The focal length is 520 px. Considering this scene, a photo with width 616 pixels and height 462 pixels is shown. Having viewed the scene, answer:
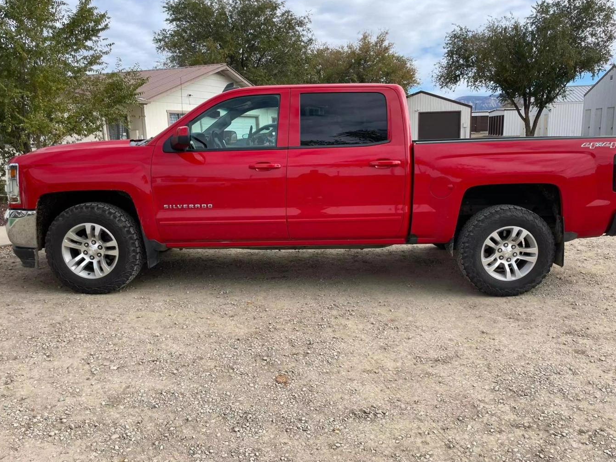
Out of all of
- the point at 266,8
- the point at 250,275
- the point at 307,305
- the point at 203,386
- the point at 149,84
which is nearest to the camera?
the point at 203,386

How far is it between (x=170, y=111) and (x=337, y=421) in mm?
17722

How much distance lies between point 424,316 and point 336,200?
4.26ft

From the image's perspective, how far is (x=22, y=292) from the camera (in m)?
5.30

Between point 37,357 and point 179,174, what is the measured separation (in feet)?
6.38

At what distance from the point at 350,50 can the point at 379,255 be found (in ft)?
139

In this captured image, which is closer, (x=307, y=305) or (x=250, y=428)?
(x=250, y=428)

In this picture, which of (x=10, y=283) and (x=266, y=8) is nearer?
(x=10, y=283)

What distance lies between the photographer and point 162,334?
4.13 meters

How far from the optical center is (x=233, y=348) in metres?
3.86

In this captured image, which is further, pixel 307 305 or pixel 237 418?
pixel 307 305

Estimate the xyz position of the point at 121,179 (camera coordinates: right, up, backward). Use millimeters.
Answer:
(-1731, 479, -4878)

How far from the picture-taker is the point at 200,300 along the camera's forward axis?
4.95 m

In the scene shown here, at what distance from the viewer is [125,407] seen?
3066 millimetres

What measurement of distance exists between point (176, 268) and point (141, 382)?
2.85 m

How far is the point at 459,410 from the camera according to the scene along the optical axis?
299 centimetres

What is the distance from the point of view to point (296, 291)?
522 cm

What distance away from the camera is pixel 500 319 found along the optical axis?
4.40 metres

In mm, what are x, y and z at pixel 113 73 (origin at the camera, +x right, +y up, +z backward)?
(-4170, 3383, -11237)

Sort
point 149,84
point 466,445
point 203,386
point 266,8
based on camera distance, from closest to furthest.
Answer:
1. point 466,445
2. point 203,386
3. point 149,84
4. point 266,8

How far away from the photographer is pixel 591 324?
4.27 metres

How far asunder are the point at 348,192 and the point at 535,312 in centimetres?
195

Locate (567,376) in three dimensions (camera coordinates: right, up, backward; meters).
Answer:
(1.68, -0.94, -3.39)
